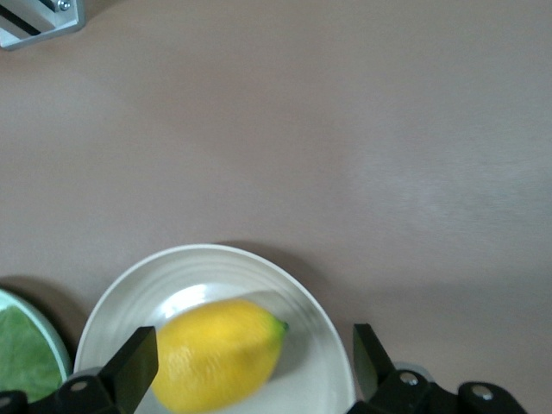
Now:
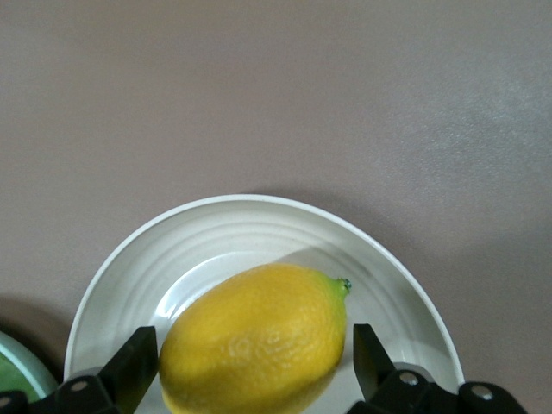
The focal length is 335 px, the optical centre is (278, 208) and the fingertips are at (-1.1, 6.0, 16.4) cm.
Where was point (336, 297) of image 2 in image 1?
[275, 334]
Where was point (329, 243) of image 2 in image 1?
[285, 291]
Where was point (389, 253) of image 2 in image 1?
[321, 308]
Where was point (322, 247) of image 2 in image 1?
[280, 292]
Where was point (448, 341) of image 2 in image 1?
[349, 376]
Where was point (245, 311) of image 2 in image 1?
[211, 332]
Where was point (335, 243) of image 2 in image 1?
[289, 292]
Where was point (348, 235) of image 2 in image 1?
[296, 289]
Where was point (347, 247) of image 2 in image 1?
[296, 296]
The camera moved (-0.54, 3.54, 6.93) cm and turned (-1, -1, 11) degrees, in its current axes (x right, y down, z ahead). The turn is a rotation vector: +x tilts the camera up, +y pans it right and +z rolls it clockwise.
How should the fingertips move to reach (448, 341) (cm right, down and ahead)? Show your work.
In image 1: (349, 376)
Lens distortion: small
With the camera's turn undone = (349, 376) rotated by (1, 1, -11) degrees = (385, 352)
Parallax in x = 385 - 448 = -63 px
Pixels from centre = 385 - 278 = 107 px
Depth = (focal length * move right - pixels from centre * move ahead) / parallax = (335 * (-0.54) - 107 * 6.93) / (-63) = (-180.9 - 741.51) / (-63) = -922.41 / (-63) = 14.6 cm
Right of the camera ≈ 7.5 cm
Down from the camera ≈ 5.9 cm
From the fingertips = (right, down, depth) - fingertips = (7.5, 5.9, 14.6) - (-1.1, 6.0, 16.4) = (8.6, -0.1, -1.8) cm
Between the fingers? no
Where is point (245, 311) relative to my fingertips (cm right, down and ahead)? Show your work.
In image 1: (211, 332)
Lens distortion: small
With the camera's turn undone = (211, 332) rotated by (1, 1, -11) degrees = (242, 335)
Parallax in y = 335 - 311 = 24 px
Pixels from centre = 335 - 208 = 127 px
Depth = (focal length * move down - pixels from centre * move ahead) / parallax = (335 * 3.54 - 127 * 6.93) / 24 = (1185.9 - 880.11) / 24 = 305.79 / 24 = 12.7 cm
Right of the camera = (x - centre x) * depth / focal length = (245 - 278) * 12.7 / 335 = -1.3 cm
Down from the camera = (y - centre y) * depth / focal length = (311 - 208) * 12.7 / 335 = 3.9 cm
From the fingertips = (right, down, depth) - fingertips = (-1.3, 3.9, 12.7) - (-1.1, 6.0, 16.4) = (-0.2, -2.1, -3.7) cm
Between the fingers? no
